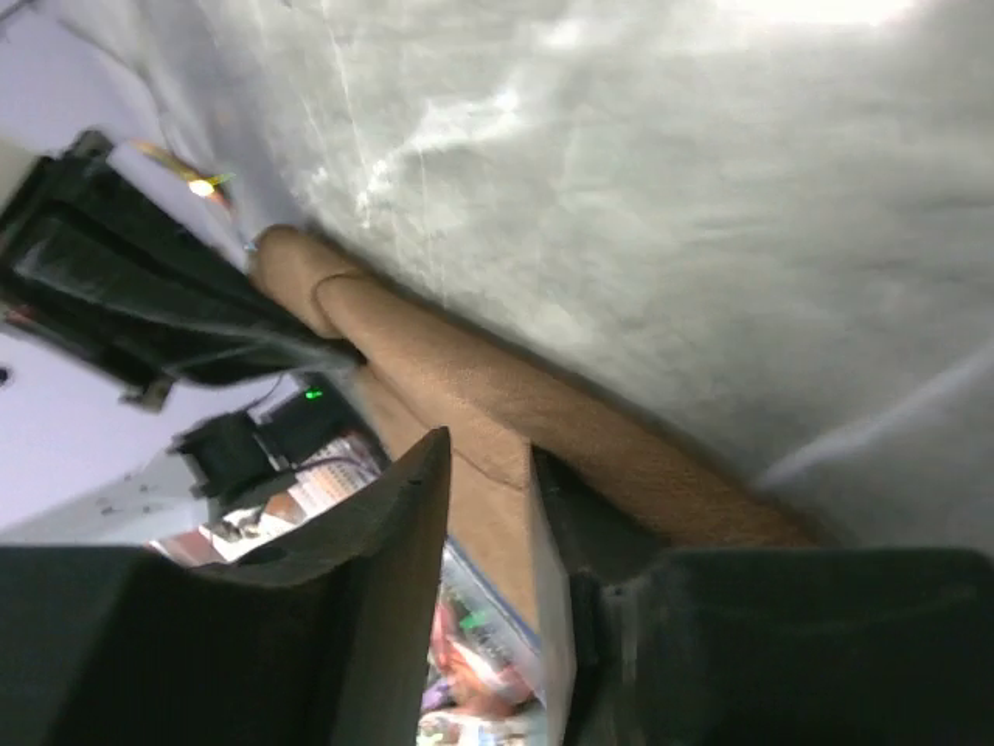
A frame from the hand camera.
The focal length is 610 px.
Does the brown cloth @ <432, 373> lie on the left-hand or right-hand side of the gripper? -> left
